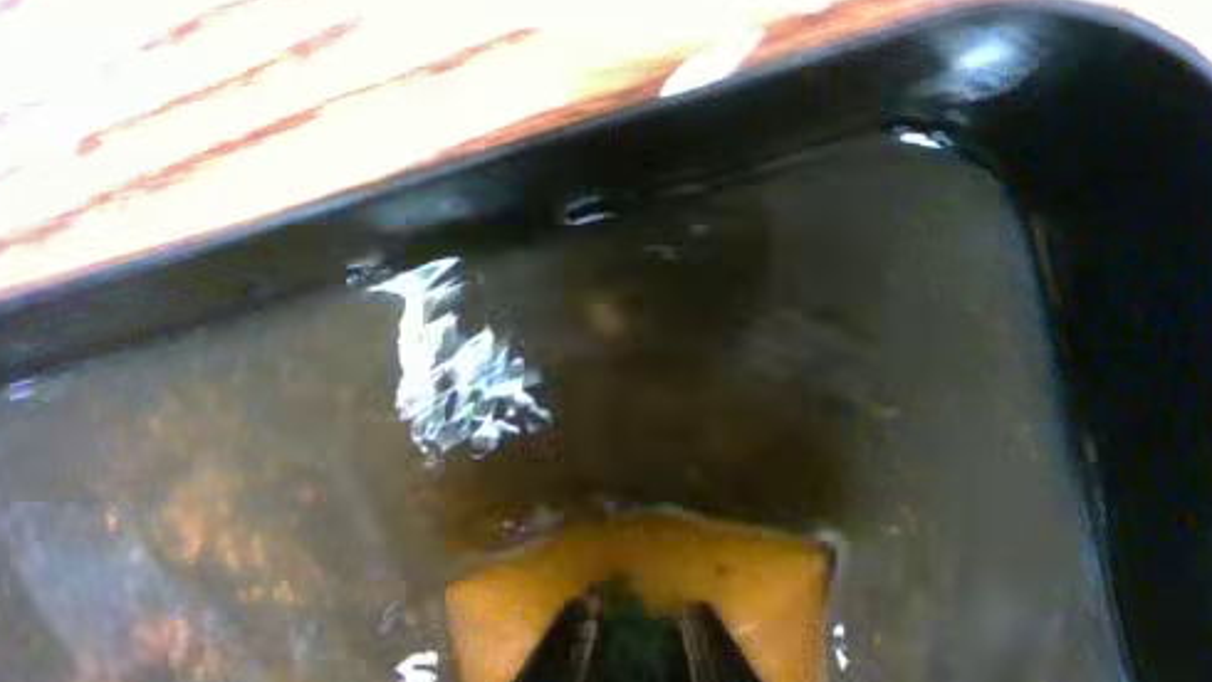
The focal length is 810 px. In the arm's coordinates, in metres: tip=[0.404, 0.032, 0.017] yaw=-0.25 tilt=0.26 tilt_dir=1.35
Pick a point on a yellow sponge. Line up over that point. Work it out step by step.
Yellow sponge: pixel (631, 574)
Where the gripper would land: (634, 644)
Gap right in the picture ≈ -0.001 m
Gap up in the picture ≈ 0.010 m
Picture right, in the arm's axes = (cos(yaw), sin(yaw)) = (cos(-0.25), sin(-0.25)) = (0.969, -0.247)
Picture up, in the arm's axes = (-sin(yaw), cos(yaw)) = (0.247, 0.969)
Move = gap right · picture right + gap up · picture up = -0.001 · (0.969, -0.247) + 0.010 · (0.247, 0.969) = (0.002, 0.010) m
Target = tip + move = (0.404, 0.032) + (0.002, 0.010) = (0.406, 0.042) m
Distance to move = √(0.002² + 0.010²) = 0.010 m
Lined up already (within 0.02 m)? 0.010 < 0.02, so yes
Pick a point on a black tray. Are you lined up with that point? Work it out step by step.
Black tray: pixel (1200, 404)
Where the gripper would land: (634, 644)
Gap right in the picture ≈ 0.059 m
Gap up in the picture ≈ 0.032 m
Picture right, in the arm's axes = (cos(yaw), sin(yaw)) = (cos(-0.25), sin(-0.25)) = (0.969, -0.247)
Picture up, in the arm's axes = (-sin(yaw), cos(yaw)) = (0.247, 0.969)
Move = gap right · picture right + gap up · picture up = 0.059 · (0.969, -0.247) + 0.032 · (0.247, 0.969) = (0.065, 0.016) m
Target = tip + move = (0.404, 0.032) + (0.065, 0.016) = (0.469, 0.048) m
Distance to move = √(0.065² + 0.016²) = 0.067 m
Lined up (within 0.02 m)? 0.067 ≥ 0.02, so no
